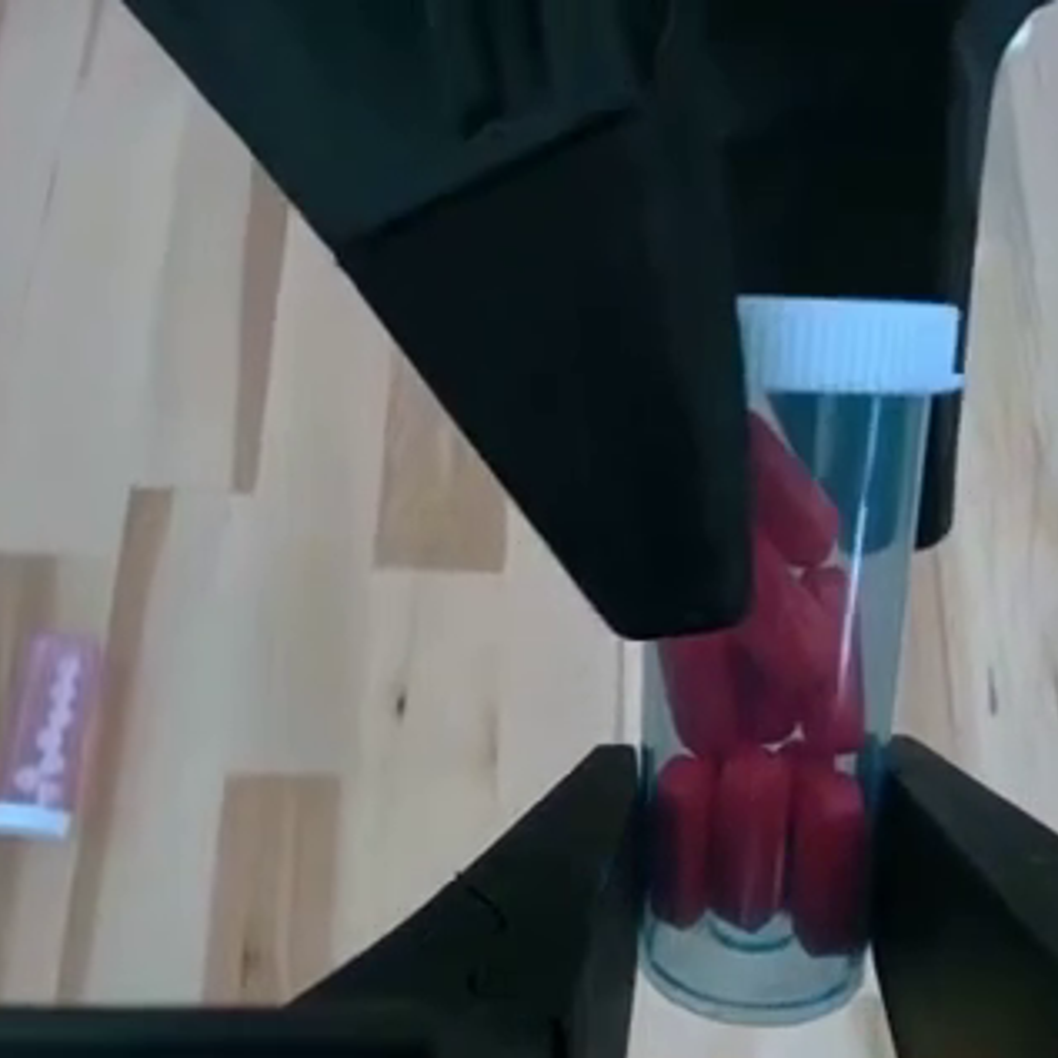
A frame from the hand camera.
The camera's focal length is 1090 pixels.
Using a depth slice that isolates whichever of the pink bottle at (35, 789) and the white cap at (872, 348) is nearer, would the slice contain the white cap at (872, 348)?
yes

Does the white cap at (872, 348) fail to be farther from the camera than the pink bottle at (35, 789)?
yes

